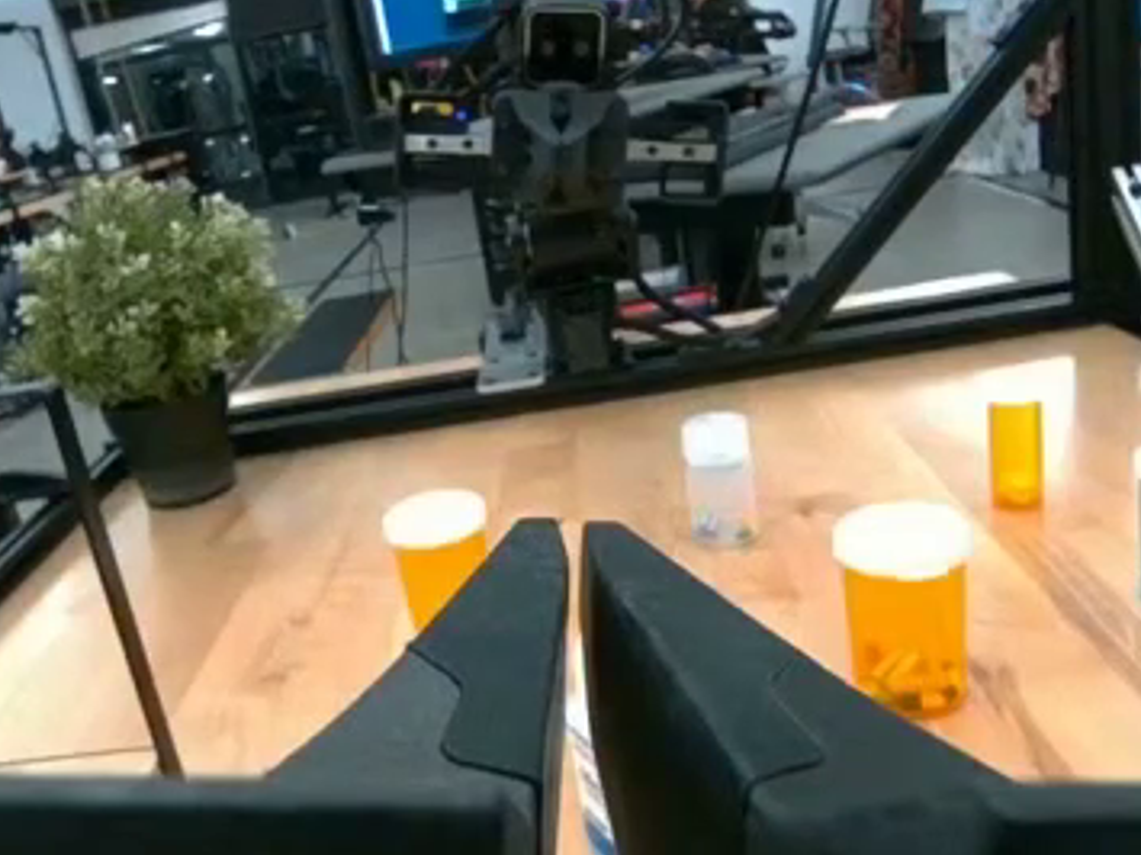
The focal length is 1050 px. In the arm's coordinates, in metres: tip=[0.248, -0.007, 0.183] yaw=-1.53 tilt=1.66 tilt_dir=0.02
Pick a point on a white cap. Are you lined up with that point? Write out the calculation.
White cap: pixel (904, 538)
Where the gripper would land if it went straight down: below the image
Error right in the image ~ 0.122 m
Error up in the image ~ 0.235 m
Image right, in the arm's axes = (cos(yaw), sin(yaw)) = (cos(-1.53), sin(-1.53)) = (0.041, -0.999)
Image up, in the arm's axes = (-sin(yaw), cos(yaw)) = (0.999, 0.041)
Move = error right * image right + error up * image up = 0.122 * (0.041, -0.999) + 0.235 * (0.999, 0.041) = (0.240, -0.112) m
New position = tip + move = (0.248, -0.007) + (0.240, -0.112) = (0.488, -0.119) m
Length of the move = sqrt(0.240**2 + (-0.112)**2) = 0.265 m
Lined up (within 0.02 m)? 0.265 >= 0.02, so no
